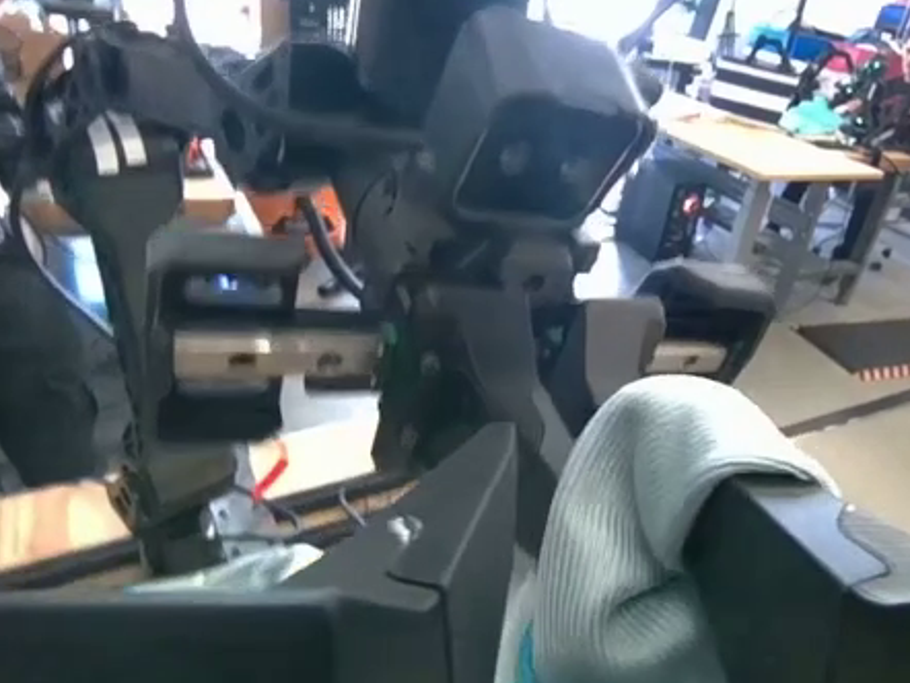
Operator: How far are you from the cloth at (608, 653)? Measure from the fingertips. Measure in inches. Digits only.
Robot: 1.2
